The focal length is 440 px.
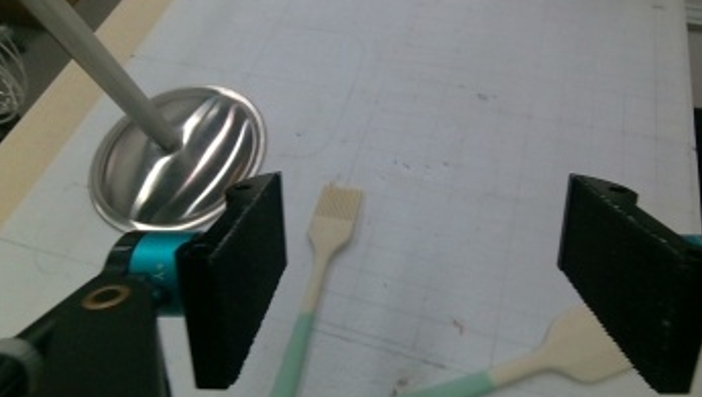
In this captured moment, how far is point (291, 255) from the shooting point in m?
0.318

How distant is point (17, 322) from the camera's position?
1.063ft

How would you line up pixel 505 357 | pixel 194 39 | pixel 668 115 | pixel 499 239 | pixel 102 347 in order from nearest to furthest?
pixel 102 347 < pixel 505 357 < pixel 499 239 < pixel 668 115 < pixel 194 39

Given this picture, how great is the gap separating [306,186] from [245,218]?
10.11 inches

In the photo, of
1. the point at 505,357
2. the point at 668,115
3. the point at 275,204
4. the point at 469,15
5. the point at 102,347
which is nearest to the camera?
the point at 102,347

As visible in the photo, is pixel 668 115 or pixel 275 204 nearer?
pixel 275 204

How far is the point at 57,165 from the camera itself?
0.388 metres

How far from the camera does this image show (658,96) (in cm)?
33.7

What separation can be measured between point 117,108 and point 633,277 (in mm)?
435

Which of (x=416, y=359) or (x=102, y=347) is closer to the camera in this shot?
(x=102, y=347)

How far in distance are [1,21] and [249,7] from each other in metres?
1.596

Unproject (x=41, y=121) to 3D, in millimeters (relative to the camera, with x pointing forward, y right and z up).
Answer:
(438, -295, 75)

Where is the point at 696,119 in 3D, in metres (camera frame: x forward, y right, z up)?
(0.421, 0.352, 0.081)

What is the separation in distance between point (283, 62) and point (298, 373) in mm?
271

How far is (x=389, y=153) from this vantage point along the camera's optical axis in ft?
1.139

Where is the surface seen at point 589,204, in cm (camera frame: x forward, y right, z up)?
(9.5, 5.3, -0.1)

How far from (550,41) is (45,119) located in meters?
0.480

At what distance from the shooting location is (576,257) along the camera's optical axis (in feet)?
0.346

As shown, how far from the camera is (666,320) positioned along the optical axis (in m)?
0.071

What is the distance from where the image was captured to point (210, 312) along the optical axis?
0.255 feet

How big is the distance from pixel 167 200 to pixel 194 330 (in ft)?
0.955

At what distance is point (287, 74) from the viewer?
40.3 centimetres

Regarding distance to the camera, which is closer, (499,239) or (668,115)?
(499,239)
